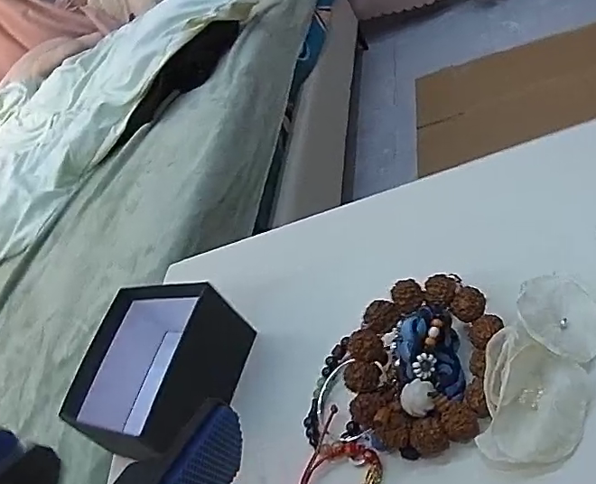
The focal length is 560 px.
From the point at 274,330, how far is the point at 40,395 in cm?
30.6

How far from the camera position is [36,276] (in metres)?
0.74

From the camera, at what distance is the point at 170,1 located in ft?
3.15

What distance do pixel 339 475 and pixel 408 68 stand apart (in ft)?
4.71

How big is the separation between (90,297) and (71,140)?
389 mm

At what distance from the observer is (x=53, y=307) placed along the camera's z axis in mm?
638

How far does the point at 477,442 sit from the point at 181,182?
0.51 m

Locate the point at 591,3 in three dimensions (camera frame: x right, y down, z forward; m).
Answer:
(0.787, -0.691, 1.298)

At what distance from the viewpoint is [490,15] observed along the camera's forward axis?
152.6 cm

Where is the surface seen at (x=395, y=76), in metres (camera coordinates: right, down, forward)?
(0.269, -0.481, 1.543)

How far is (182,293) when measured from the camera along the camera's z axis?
15.60 inches

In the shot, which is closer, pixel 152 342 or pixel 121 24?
pixel 152 342

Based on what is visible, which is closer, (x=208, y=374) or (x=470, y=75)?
(x=208, y=374)

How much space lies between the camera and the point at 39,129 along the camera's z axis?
127.1 cm

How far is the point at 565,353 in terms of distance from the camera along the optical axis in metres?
0.25

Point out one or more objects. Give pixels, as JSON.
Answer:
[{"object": "brown bead bracelet", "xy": [434, 357]}]

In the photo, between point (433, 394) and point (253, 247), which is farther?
point (253, 247)

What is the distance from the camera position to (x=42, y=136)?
125.1 cm
